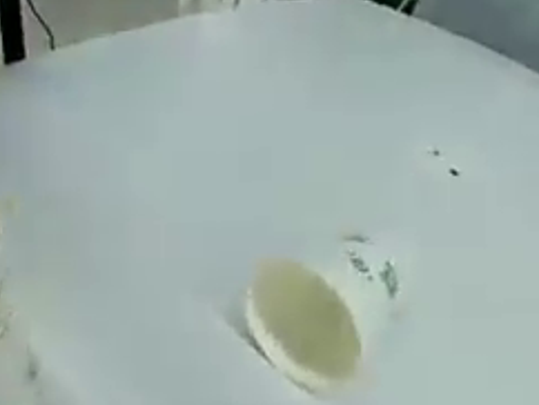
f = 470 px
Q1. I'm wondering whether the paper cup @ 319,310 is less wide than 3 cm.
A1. Nope.

